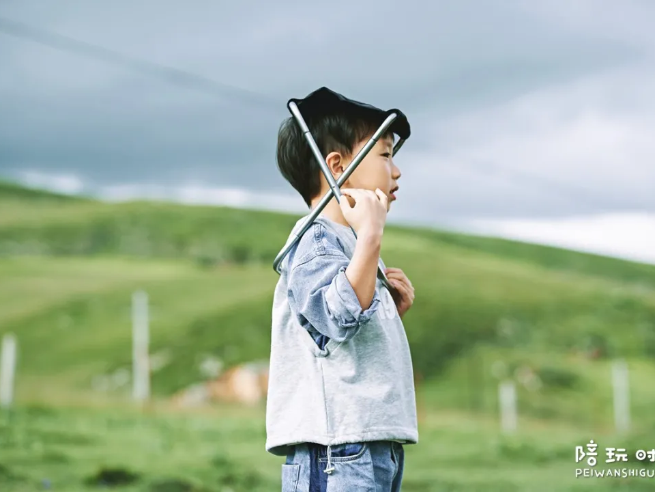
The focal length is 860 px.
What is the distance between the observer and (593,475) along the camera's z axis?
5376mm

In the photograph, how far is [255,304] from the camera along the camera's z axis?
12.2 meters

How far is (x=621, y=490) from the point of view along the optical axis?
513 centimetres

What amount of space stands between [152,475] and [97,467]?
40 centimetres

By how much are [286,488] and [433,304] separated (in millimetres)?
11766

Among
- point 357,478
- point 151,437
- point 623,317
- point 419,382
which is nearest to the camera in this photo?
point 357,478

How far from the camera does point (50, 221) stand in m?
14.5

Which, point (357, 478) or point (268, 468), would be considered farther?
point (268, 468)

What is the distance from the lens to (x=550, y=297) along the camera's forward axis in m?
14.8

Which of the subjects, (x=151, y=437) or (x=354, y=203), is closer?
(x=354, y=203)

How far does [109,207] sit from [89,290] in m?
3.38

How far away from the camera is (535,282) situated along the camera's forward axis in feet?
49.7

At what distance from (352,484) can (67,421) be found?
610cm

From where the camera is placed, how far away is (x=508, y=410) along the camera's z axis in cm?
1201

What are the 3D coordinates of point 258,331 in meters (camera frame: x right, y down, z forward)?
(-0.92, 1.14, 11.64)

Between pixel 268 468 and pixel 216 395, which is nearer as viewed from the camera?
pixel 268 468

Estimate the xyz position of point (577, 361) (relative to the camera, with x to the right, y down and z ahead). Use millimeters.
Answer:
(3823, 1768, 13206)

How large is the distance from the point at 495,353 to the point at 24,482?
30.7 feet

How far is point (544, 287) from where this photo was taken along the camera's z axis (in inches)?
593

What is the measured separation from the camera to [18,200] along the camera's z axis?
15261 mm

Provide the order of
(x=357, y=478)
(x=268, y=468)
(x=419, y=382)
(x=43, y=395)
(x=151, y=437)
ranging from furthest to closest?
(x=419, y=382)
(x=43, y=395)
(x=151, y=437)
(x=268, y=468)
(x=357, y=478)

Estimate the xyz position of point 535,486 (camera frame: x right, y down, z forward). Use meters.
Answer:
(1.32, 1.52, 5.48)

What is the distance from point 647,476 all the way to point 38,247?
10.3 metres
